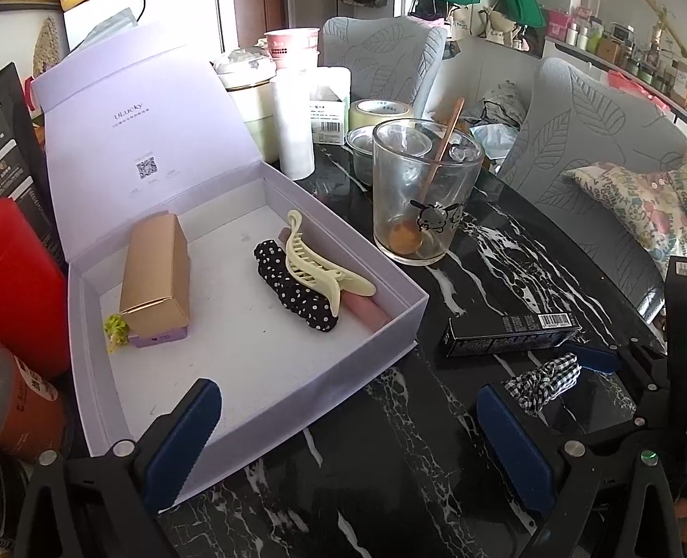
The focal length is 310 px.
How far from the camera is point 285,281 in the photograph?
228 mm

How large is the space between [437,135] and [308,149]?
0.561 feet

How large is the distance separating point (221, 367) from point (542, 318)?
0.244m

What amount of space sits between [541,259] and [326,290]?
9.17 inches

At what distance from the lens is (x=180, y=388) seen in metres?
0.194

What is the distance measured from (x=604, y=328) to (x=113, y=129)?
541 millimetres

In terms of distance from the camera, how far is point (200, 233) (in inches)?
11.58

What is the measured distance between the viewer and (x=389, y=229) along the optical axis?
24.7 centimetres

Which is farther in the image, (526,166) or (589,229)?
(526,166)

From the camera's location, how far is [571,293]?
0.252 m

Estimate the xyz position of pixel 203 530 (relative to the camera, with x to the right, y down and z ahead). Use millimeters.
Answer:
(-88, 154, 131)

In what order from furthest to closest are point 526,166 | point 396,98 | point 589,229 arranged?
point 396,98, point 526,166, point 589,229

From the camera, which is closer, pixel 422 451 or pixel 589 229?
pixel 422 451

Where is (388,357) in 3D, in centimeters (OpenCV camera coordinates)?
(3.0, 5.2, 20.2)

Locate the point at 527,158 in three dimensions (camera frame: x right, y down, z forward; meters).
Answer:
(0.340, -0.228, 0.474)

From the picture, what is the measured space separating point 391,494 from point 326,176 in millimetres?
343

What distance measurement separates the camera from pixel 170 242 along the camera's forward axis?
21.7 centimetres

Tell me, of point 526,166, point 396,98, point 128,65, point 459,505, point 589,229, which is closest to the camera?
point 459,505

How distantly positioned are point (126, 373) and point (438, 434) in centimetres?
23.8

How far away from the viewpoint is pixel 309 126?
337 millimetres

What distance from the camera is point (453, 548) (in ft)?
0.412

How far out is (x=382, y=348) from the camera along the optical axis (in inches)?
7.09

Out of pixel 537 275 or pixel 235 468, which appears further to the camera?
pixel 537 275
